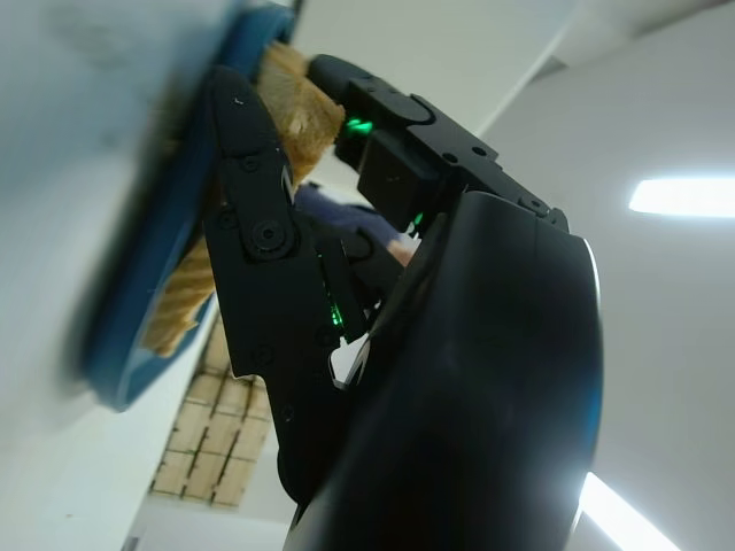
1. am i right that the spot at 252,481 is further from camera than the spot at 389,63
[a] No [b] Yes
[b] Yes
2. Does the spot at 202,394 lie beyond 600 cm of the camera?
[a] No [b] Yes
[a] No
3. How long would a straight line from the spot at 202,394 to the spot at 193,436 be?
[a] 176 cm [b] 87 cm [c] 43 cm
[c] 43 cm
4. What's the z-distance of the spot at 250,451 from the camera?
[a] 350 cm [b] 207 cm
[a] 350 cm
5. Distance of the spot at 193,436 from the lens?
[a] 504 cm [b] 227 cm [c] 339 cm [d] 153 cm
[c] 339 cm
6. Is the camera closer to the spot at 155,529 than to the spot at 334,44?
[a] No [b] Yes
[a] No
